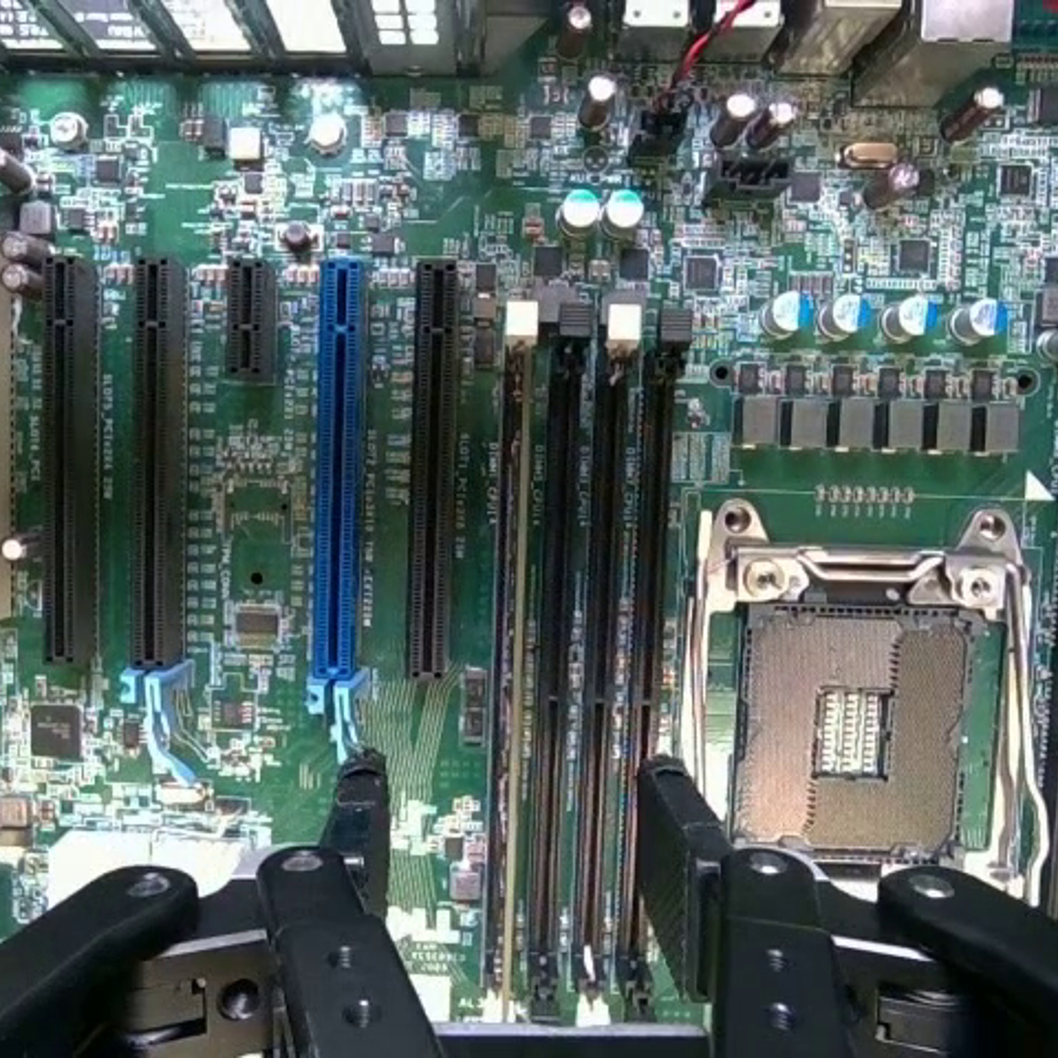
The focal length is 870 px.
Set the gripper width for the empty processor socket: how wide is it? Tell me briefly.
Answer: The empty processor socket: about 4.8 cm.
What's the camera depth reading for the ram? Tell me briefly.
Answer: Somewhere near 19.5 cm.
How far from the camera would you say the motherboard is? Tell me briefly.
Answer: Estimated at 19.8 cm.
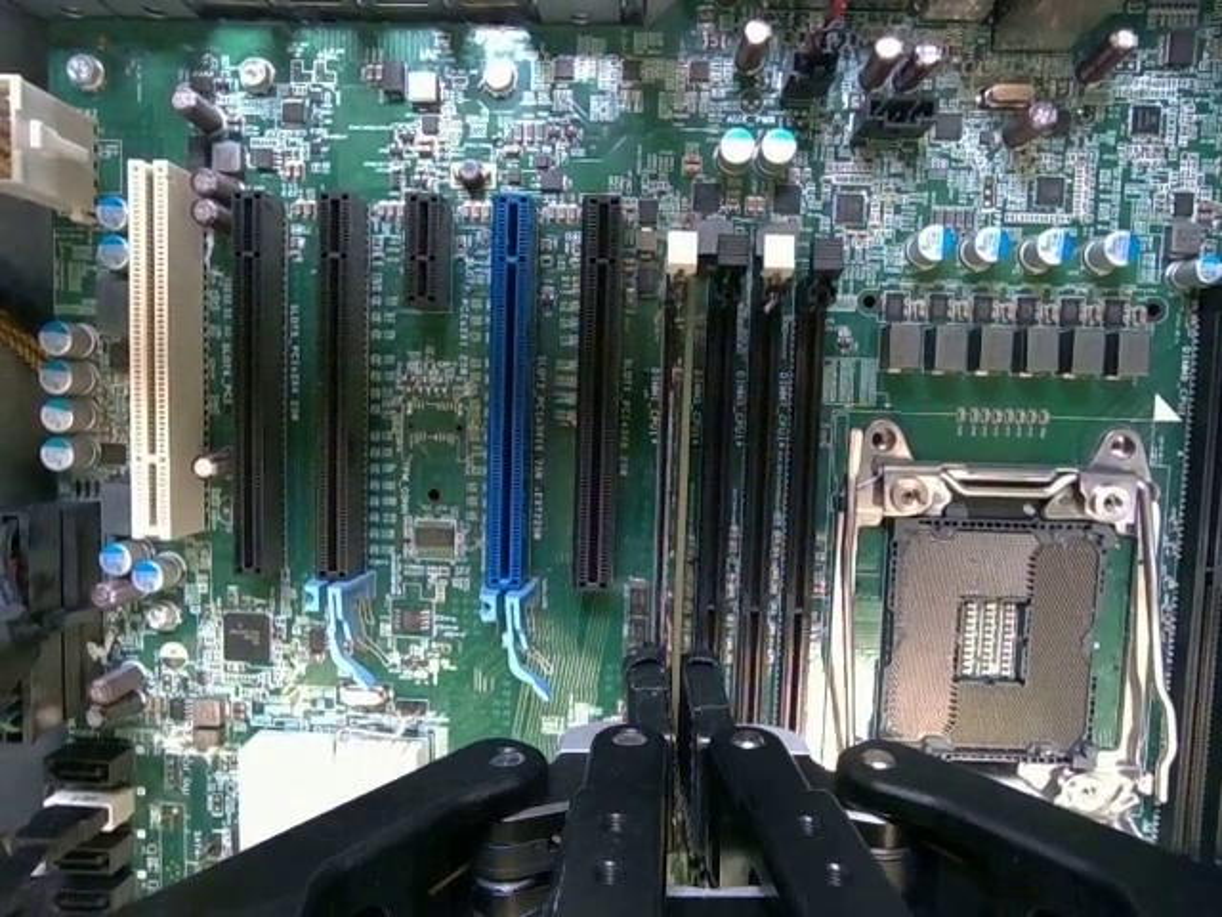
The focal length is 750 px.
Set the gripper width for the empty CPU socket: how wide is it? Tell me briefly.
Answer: The empty CPU socket: about 4.7 cm.
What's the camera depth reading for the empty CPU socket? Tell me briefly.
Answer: Somewhere near 17.9 cm.
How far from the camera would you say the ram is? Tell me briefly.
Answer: Estimated at 18.0 cm.
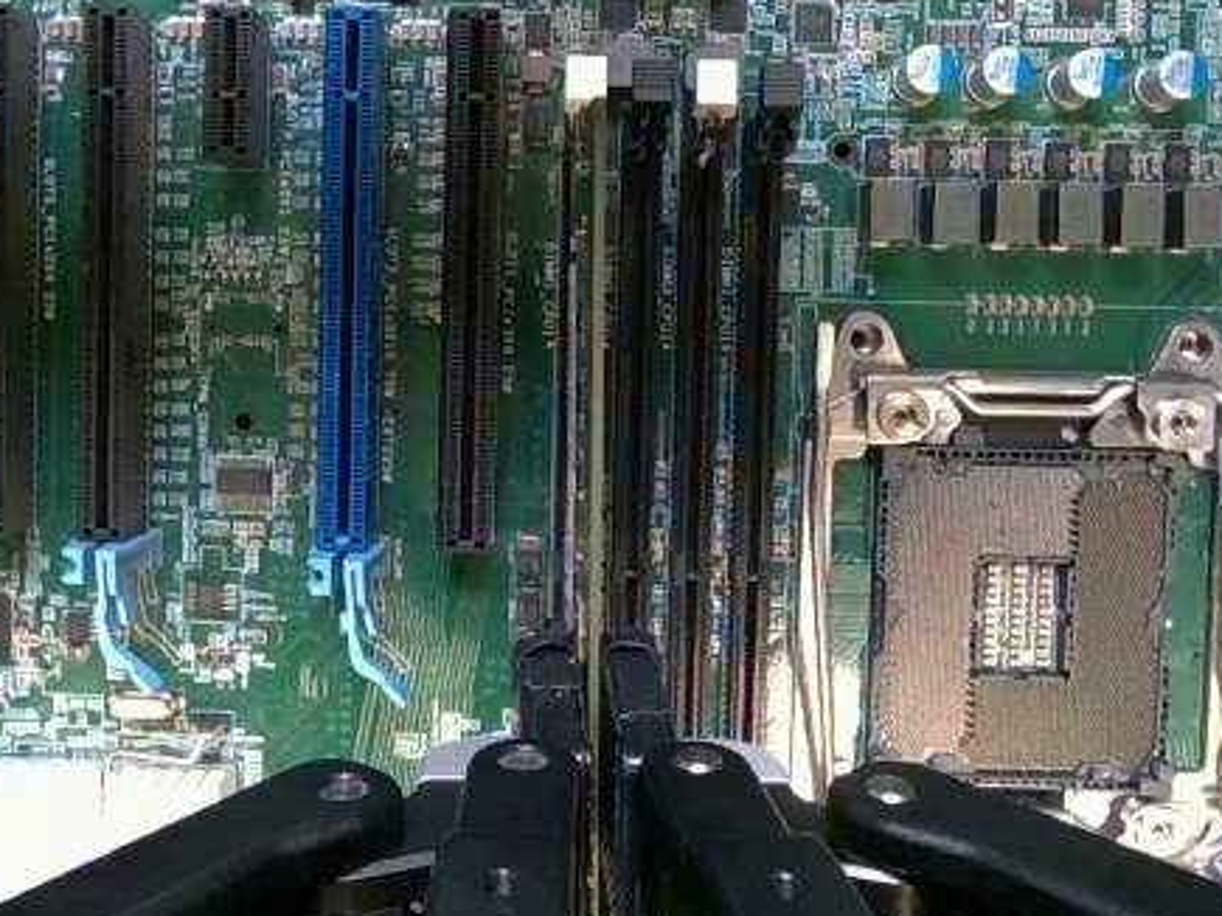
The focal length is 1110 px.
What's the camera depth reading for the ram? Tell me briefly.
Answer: Somewhere near 19.0 cm.
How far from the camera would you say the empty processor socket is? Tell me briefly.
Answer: Estimated at 18.9 cm.
